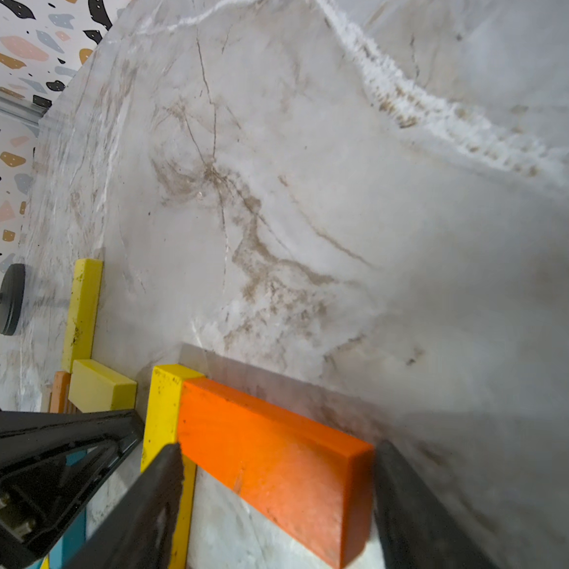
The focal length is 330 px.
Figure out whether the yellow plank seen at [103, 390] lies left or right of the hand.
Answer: Left!
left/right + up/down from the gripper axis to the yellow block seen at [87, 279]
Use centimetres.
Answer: It's 16.3 cm to the left and 4.1 cm down in the gripper's frame.
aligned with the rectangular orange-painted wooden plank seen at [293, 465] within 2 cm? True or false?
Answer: true
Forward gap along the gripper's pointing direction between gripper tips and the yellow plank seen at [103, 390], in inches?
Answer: Around 3.7 in to go.
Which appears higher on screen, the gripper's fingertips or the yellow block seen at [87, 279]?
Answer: In the camera image, the yellow block seen at [87, 279] appears higher than the gripper's fingertips.
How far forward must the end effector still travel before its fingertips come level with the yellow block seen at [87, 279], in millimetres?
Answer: 182 mm more.
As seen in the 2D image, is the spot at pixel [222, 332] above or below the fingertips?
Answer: The spot at pixel [222, 332] appears above the fingertips in the 2D image.
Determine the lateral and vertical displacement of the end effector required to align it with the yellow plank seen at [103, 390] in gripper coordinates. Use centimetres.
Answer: In the tool frame, pointing the fingers straight at the yellow plank seen at [103, 390] calls for a shift of 11.4 cm to the left and 7.0 cm down.
